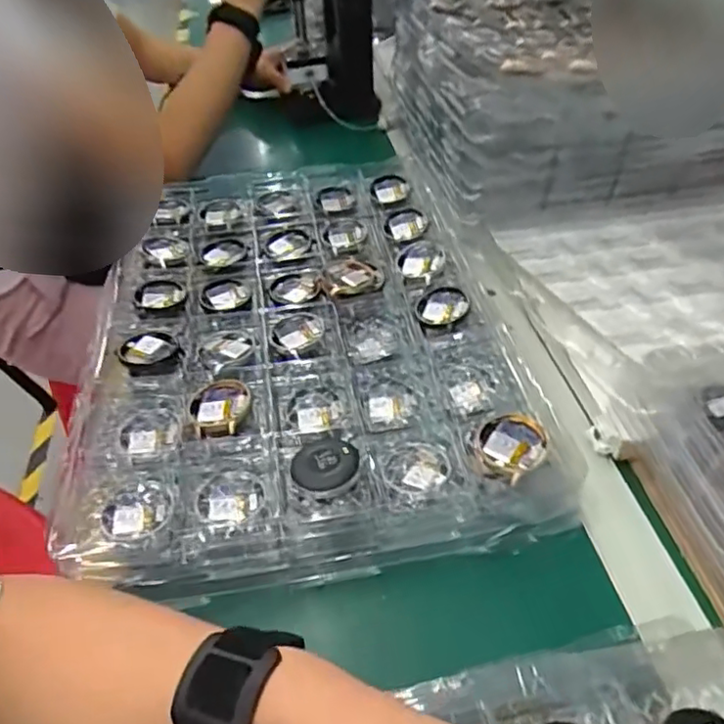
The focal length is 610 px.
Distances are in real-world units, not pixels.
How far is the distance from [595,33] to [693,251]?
29.8 cm

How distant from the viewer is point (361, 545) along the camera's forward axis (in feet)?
1.126

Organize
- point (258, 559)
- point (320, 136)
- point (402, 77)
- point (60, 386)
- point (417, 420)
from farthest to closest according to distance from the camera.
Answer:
point (60, 386) → point (320, 136) → point (402, 77) → point (417, 420) → point (258, 559)

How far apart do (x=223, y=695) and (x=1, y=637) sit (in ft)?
0.382

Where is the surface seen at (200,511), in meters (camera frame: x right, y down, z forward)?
(-0.097, 0.089, 0.366)

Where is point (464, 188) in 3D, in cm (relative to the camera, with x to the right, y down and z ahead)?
(9.8, -16.6, 58.4)

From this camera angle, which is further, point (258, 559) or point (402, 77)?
point (402, 77)

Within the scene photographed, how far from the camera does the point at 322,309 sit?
0.499 m

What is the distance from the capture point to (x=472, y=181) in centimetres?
57.2

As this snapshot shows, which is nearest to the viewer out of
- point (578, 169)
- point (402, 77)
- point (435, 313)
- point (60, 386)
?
point (435, 313)

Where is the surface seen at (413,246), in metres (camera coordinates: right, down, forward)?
(0.046, -0.103, 0.540)

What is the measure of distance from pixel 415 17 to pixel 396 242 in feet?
0.849

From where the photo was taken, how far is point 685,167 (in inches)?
22.79

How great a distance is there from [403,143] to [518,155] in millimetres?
282

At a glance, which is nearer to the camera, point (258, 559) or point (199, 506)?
point (258, 559)

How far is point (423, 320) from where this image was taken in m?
0.477

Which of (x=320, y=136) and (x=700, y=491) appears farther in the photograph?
(x=320, y=136)

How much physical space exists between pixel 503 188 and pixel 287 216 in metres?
0.208

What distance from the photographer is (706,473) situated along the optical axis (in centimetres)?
33.1

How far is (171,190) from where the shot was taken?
0.629m

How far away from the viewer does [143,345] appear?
467 mm

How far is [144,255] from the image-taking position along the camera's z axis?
21.58 inches

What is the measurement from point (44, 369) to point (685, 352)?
33.96 inches
